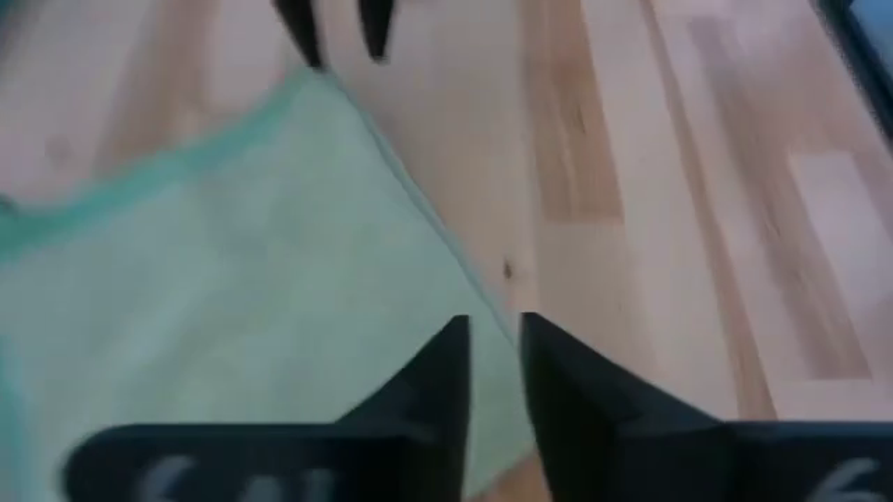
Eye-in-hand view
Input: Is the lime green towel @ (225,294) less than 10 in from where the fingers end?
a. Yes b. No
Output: a.
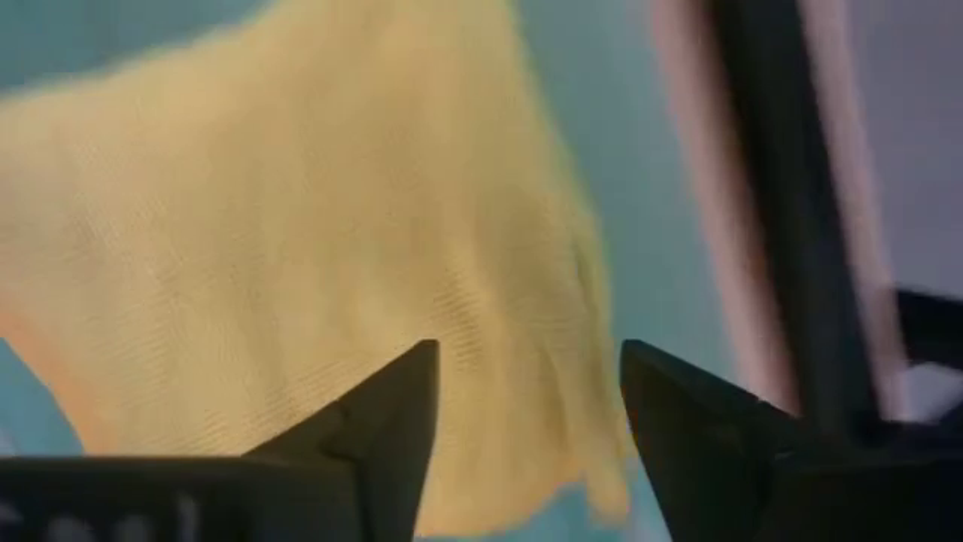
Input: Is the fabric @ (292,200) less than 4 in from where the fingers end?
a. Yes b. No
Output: a.
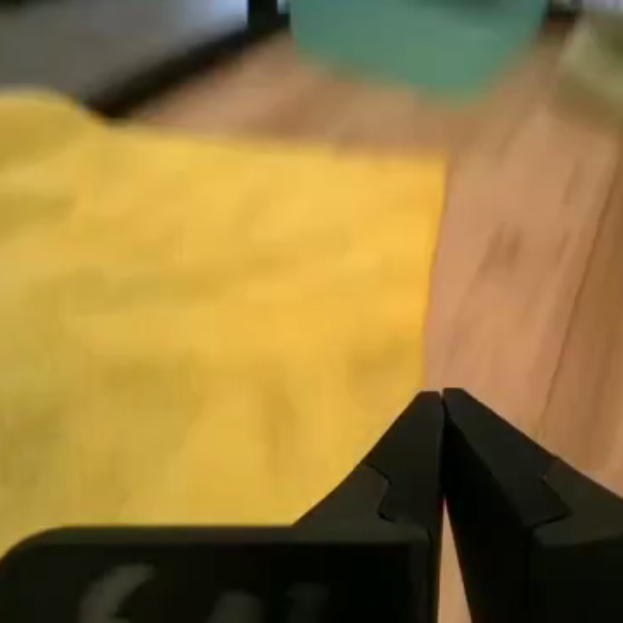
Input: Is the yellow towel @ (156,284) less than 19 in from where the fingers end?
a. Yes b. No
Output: a.
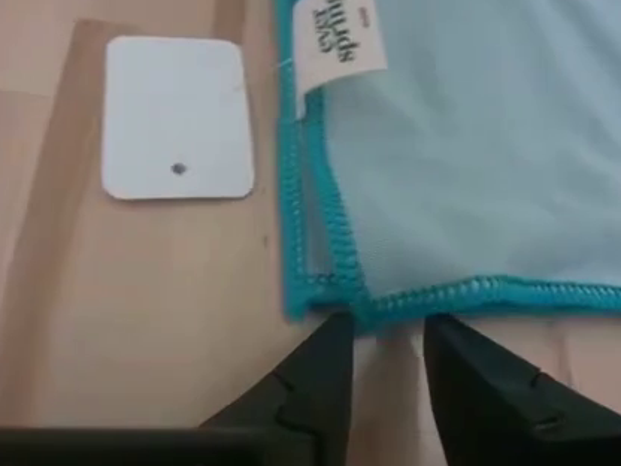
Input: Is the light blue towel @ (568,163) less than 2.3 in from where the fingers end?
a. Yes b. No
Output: b.
